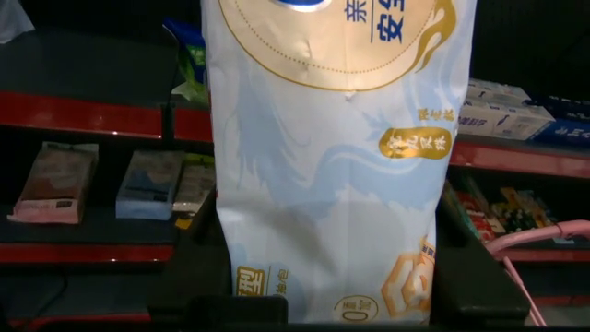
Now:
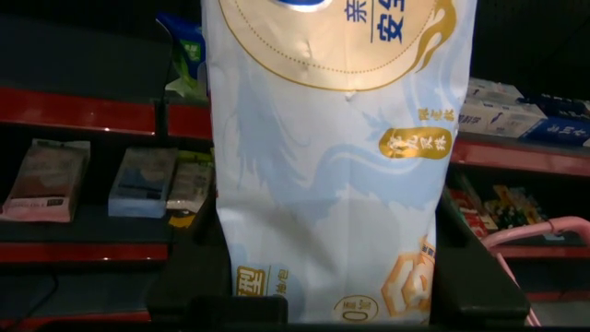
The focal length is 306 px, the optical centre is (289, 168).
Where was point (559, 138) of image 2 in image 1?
[567, 141]
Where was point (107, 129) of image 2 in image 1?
[115, 133]
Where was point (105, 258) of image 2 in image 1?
[113, 259]
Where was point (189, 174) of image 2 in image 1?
[195, 177]
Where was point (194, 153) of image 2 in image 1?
[200, 156]
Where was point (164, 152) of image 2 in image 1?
[170, 155]
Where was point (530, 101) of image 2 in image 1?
[537, 104]
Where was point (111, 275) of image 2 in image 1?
[118, 276]
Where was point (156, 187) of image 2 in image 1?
[162, 189]
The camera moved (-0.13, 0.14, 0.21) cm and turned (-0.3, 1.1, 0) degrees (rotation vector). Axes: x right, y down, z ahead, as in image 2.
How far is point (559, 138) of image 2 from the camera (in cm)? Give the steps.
Same point in image 1: (567, 141)
Lens distortion: small
With the camera's turn undone = (567, 141) rotated by (0.3, -1.1, 0) degrees = (557, 140)
Disparity in x = 557 - 559 = -2 px, too small to triangulate
Estimated depth ≈ 56.4 cm
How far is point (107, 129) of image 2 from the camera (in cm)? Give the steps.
Same point in image 1: (115, 133)
Lens distortion: small
With the camera's turn undone = (115, 133) rotated by (0.3, -1.1, 0) degrees = (107, 131)
Disparity in y = 131 - 129 = 2 px, too small to triangulate
Estimated depth ≈ 38.4 cm
